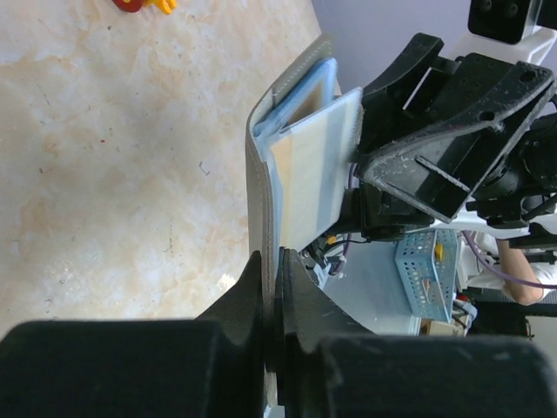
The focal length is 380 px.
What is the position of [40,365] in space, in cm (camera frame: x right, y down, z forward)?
(-2.0, 1.3, 3.1)

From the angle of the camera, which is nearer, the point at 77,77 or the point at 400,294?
the point at 77,77

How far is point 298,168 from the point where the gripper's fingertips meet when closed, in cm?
4.2

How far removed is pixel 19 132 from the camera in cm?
22.9

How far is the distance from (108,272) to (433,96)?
266 mm

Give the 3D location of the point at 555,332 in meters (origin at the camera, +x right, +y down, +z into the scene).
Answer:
(2.740, 1.217, 3.686)

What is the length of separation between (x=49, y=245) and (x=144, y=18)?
20.6cm

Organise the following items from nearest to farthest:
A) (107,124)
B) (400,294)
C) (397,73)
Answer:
(397,73)
(107,124)
(400,294)

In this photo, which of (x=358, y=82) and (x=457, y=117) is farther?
(x=358, y=82)

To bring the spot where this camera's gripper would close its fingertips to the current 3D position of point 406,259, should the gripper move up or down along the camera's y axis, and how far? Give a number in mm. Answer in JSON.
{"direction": "down", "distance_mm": 91}

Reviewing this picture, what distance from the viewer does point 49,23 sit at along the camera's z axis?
251 mm

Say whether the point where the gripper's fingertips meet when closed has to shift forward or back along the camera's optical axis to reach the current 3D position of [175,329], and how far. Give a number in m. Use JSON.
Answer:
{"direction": "back", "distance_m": 0.116}

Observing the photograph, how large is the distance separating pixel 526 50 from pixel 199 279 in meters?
0.30

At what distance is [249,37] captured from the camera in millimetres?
452

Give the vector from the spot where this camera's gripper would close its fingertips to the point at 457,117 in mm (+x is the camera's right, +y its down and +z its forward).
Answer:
(101, -71, 61)

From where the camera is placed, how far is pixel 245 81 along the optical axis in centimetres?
43.9

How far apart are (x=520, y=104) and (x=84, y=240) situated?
28.4cm

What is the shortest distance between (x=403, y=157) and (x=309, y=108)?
6.9 cm

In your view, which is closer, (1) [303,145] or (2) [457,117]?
(1) [303,145]

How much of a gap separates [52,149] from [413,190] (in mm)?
232

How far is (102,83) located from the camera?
0.28 m

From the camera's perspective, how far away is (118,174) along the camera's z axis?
28.5cm

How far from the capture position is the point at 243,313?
8.5cm

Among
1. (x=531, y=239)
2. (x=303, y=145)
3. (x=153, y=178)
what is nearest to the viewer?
(x=303, y=145)

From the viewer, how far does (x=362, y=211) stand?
425 mm

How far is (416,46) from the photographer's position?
263mm

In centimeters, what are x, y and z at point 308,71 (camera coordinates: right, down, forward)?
(1.3, -6.0, 16.5)
